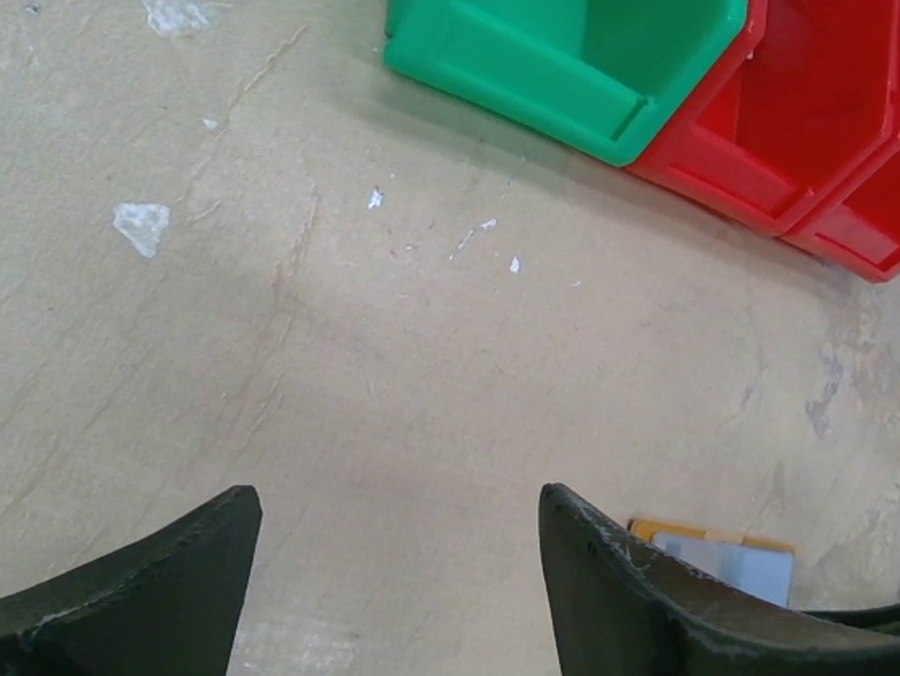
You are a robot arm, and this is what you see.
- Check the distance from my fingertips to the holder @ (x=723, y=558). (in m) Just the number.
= 0.288
